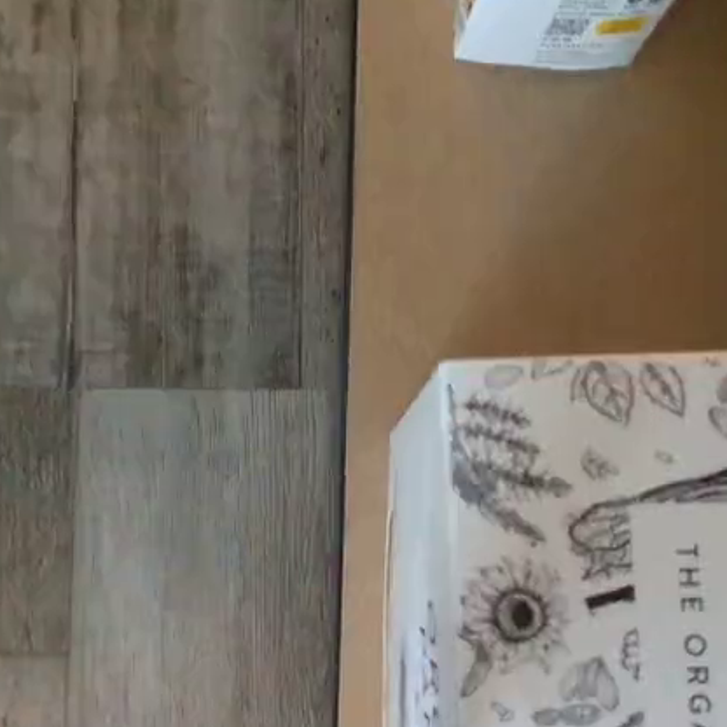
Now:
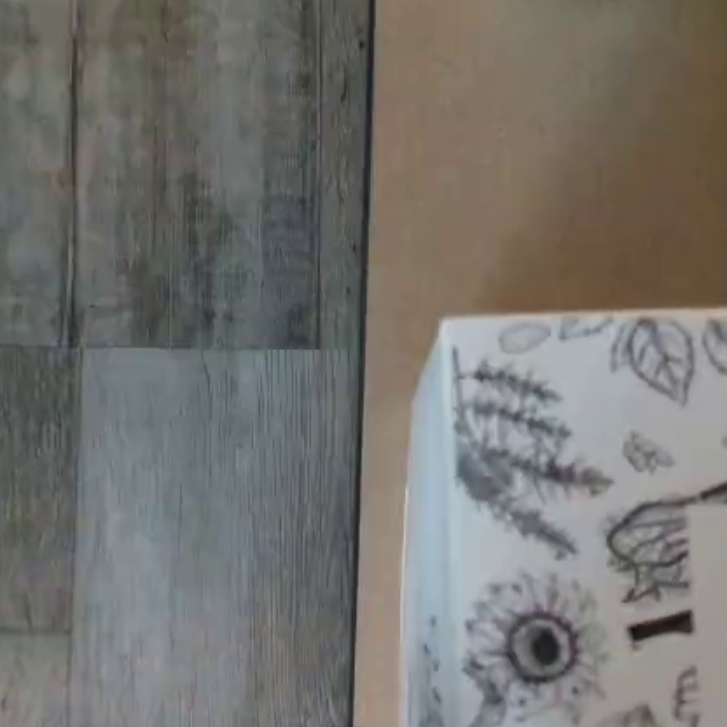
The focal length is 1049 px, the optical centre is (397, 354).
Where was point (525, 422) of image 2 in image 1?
[505, 441]
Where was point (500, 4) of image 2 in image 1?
[467, 82]
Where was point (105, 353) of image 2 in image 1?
[102, 394]
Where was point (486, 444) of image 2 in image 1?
[475, 459]
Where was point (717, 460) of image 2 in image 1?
[651, 469]
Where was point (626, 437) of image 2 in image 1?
[583, 453]
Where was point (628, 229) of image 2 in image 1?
[581, 282]
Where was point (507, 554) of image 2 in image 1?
[492, 544]
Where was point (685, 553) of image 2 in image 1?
[628, 540]
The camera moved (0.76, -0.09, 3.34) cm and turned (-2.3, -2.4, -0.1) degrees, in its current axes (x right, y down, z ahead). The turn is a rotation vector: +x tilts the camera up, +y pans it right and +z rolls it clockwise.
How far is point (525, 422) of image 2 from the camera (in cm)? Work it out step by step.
Match in image 1: (505, 441)
Lens distortion: small
Without the rotation = (505, 441) rotated by (2.3, 2.4, 0.1) degrees = (549, 399)
Disparity in x = 549 - 525 = 24 px
Pixels from centre = 549 - 397 = 152 px
Depth = (focal length * move right - pixels from centre * move ahead) / disparity = (1049 * 0.76 - 152 * 3.34) / 24 = (797.24 - 507.68) / 24 = 289.56 / 24 = 12.1 cm
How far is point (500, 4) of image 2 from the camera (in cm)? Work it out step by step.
Match in image 1: (467, 82)
Lens distortion: small
Without the rotation = (467, 82) rotated by (2.3, 2.4, 0.1) degrees = (513, 36)
Disparity in y = 36 - 4 = 32 px
Pixels from centre = 36 - 354 = -318 px
Depth = (focal length * move down - pixels from centre * move ahead) / disparity = (1049 * (-0.09) - (-318) * 3.34) / 32 = (-94.41 - (-1062.12)) / 32 = 967.71 / 32 = 30.2 cm
